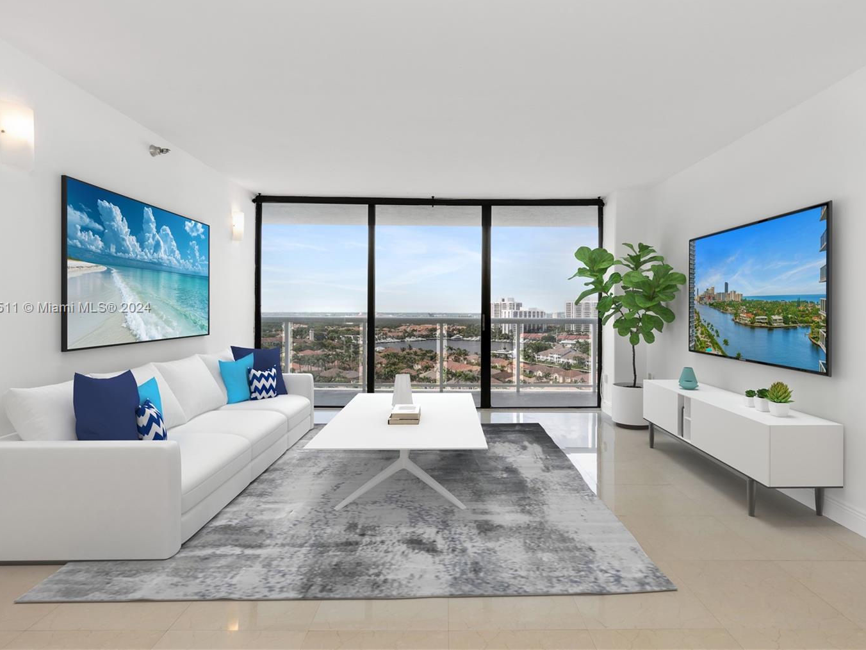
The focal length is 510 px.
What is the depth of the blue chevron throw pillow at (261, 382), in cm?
436.5
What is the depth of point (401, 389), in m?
3.670
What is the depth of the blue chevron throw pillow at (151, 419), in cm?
276.2
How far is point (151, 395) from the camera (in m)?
3.061
